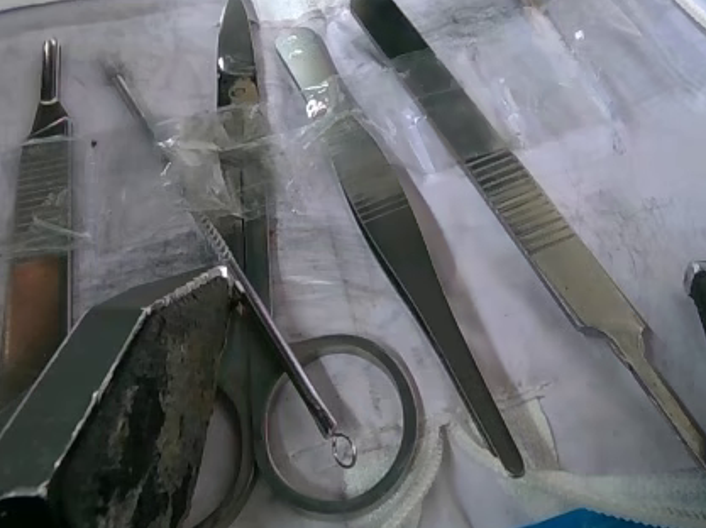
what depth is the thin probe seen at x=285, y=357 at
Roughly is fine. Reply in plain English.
That's 10 cm.
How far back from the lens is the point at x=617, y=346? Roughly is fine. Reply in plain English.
10 cm, roughly.
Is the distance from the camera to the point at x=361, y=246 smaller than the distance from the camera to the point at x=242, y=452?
No.
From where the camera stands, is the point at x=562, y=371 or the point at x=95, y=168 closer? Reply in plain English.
The point at x=562, y=371 is nearer the lens.
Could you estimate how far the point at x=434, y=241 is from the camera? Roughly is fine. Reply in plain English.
11 cm.
